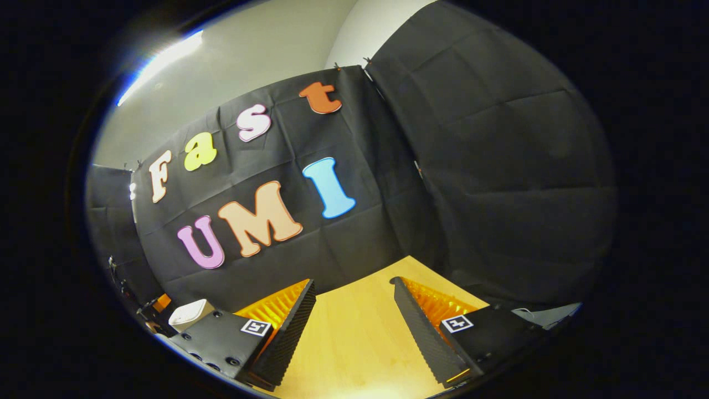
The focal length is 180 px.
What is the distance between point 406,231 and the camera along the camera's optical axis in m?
1.006

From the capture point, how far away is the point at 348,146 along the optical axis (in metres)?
0.925

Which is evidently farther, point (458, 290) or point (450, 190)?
point (450, 190)

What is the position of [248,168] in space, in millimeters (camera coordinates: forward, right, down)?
(835, -541, -292)

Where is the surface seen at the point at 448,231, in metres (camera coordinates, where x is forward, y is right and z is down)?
(1.007, 0.605, 0.103)

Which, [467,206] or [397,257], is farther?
[397,257]

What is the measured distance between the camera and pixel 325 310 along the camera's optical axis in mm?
737

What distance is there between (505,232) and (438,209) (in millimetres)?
446

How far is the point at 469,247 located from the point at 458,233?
0.118 m

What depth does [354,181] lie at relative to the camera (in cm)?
93.6

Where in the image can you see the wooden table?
[355, 344]

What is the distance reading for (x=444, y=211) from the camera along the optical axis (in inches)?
38.32

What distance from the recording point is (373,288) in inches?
30.97

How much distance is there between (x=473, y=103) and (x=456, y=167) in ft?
1.228

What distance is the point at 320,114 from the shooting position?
901mm

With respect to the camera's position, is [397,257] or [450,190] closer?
[450,190]

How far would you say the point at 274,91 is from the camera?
82.4 cm

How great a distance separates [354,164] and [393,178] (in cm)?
23.3
